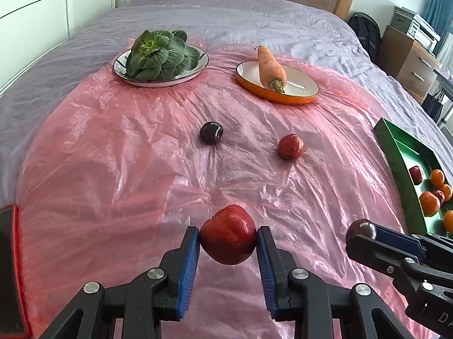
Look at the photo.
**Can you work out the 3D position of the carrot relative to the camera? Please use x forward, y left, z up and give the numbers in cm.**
(34.7, -8.0, 18.8)

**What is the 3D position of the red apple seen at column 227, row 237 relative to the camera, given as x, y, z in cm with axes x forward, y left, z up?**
(10.9, -0.1, -3.1)

